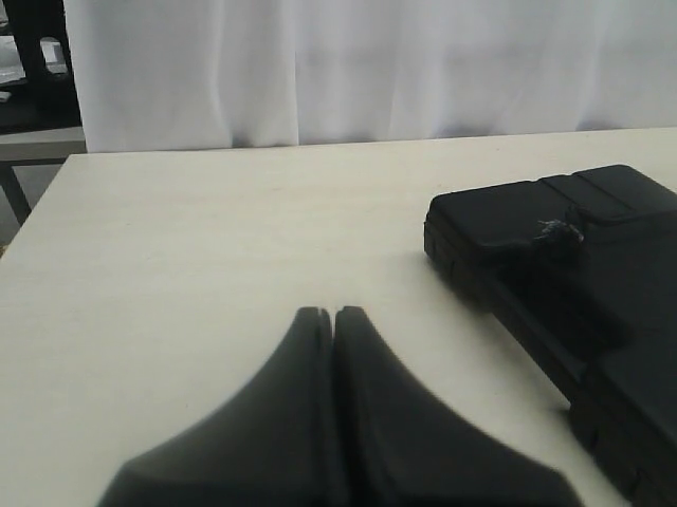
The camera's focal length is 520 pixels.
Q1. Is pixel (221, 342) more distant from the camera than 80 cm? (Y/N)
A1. N.

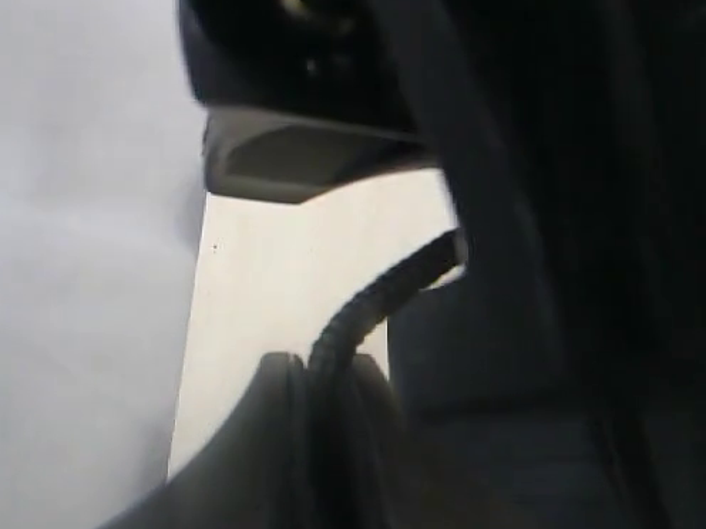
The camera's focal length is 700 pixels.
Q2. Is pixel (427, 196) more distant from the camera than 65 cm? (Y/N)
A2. N.

